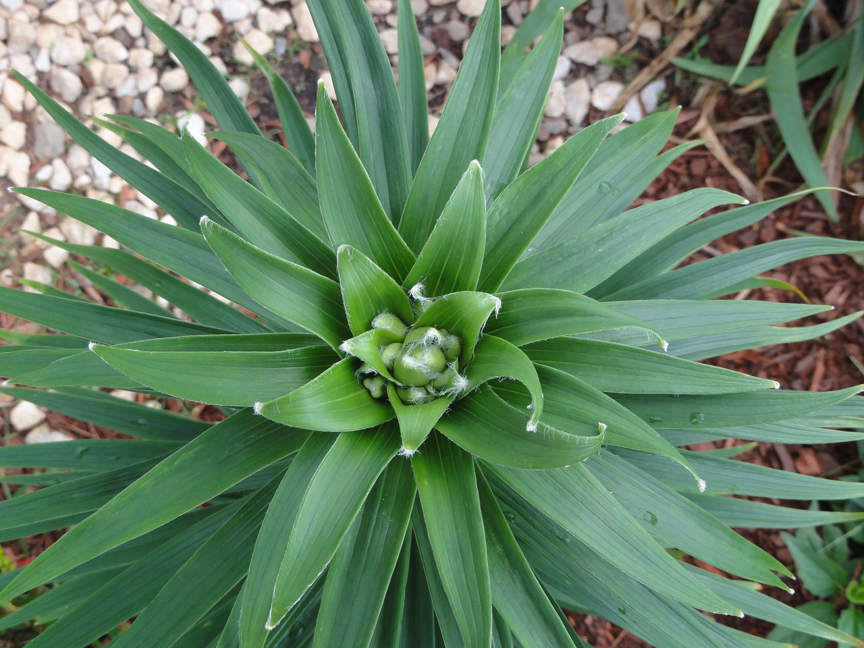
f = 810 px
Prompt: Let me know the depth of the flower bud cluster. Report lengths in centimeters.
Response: 31.6 centimetres

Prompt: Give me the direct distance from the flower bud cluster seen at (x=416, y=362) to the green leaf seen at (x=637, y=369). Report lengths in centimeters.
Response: 9.0 centimetres

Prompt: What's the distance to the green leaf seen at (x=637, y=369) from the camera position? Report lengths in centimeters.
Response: 32.7 centimetres

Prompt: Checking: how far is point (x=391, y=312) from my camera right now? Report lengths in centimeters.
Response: 33.8 centimetres

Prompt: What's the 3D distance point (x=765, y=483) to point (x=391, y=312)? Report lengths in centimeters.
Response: 22.5 centimetres

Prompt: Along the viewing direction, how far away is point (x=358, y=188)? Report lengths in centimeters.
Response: 33.4 centimetres

